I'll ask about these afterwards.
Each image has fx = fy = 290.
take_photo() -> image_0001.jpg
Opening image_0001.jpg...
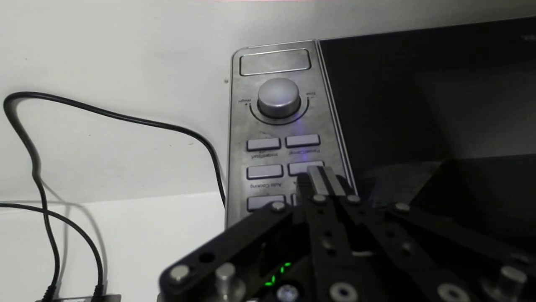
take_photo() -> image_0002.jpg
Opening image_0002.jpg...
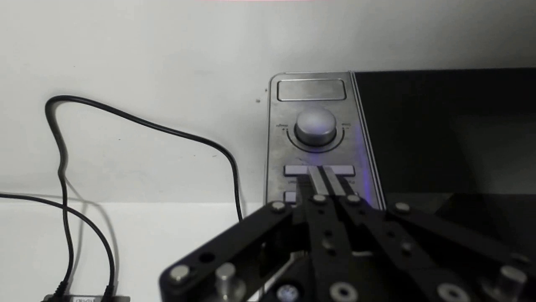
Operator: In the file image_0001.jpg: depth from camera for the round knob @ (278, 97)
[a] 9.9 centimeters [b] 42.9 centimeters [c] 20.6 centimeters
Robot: c
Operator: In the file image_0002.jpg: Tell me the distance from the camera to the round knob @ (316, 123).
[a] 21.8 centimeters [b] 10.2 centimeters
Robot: a
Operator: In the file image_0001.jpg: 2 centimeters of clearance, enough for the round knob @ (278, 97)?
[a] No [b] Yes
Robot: a
